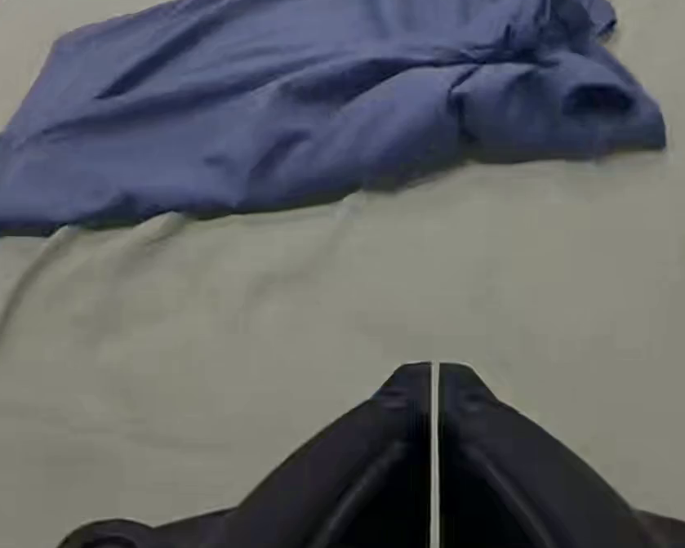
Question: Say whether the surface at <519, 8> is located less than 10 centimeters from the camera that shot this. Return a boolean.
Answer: false

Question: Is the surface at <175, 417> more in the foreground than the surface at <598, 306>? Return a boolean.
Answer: false

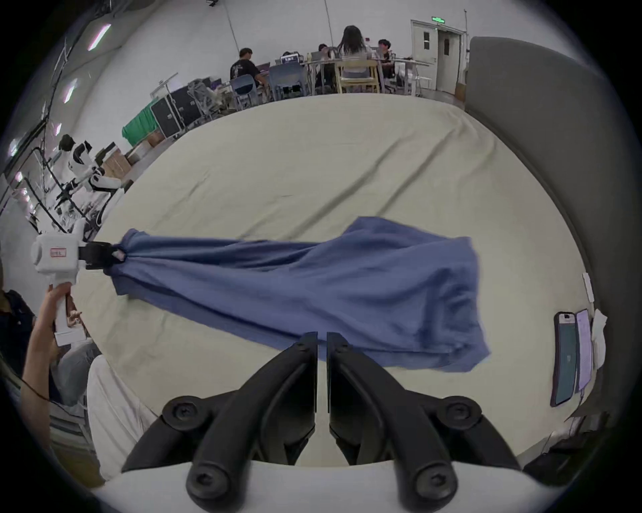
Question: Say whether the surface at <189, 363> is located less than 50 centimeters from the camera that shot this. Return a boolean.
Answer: true

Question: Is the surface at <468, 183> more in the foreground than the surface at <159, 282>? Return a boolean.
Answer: false

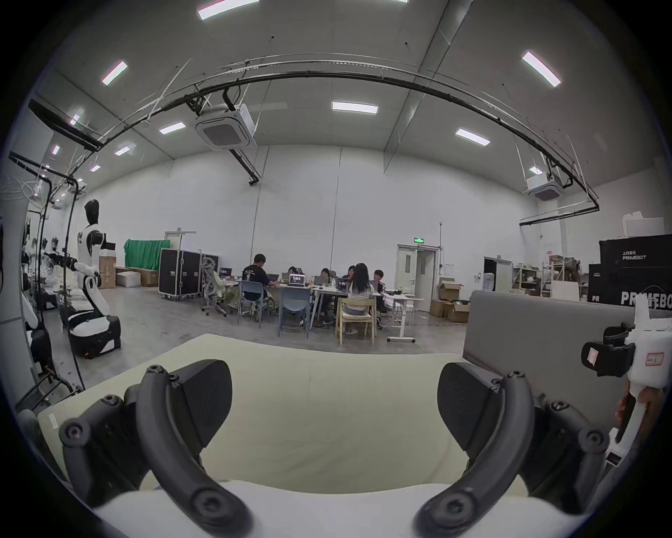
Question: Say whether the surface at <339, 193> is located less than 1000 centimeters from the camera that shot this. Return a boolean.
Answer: true

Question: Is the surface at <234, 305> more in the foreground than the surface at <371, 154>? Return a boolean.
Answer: true

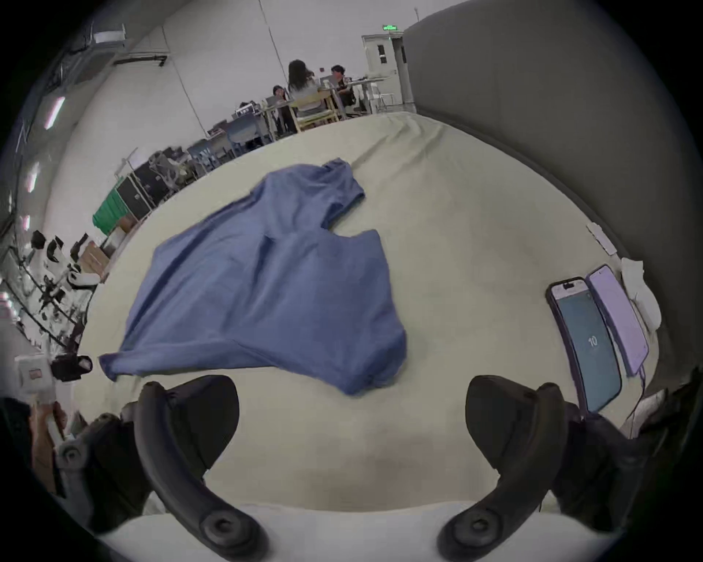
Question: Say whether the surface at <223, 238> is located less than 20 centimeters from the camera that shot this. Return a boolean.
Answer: false

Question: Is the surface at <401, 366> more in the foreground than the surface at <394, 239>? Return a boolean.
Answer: true

